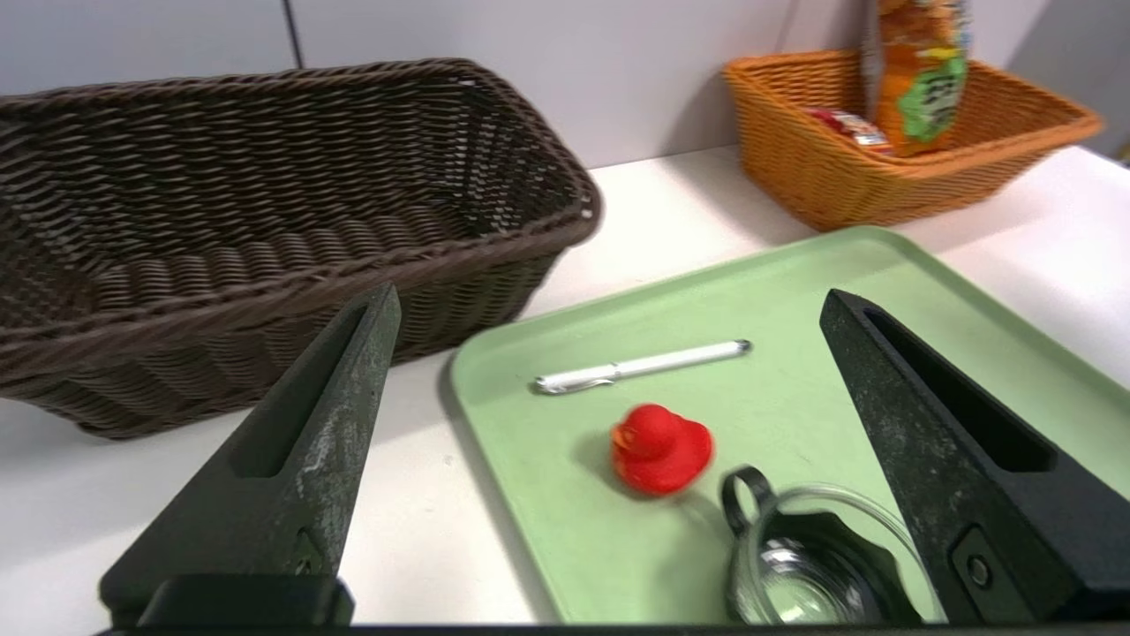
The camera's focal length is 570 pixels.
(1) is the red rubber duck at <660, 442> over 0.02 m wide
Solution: yes
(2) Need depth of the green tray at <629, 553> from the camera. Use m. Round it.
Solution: about 0.26 m
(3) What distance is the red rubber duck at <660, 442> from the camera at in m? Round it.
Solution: about 0.27 m
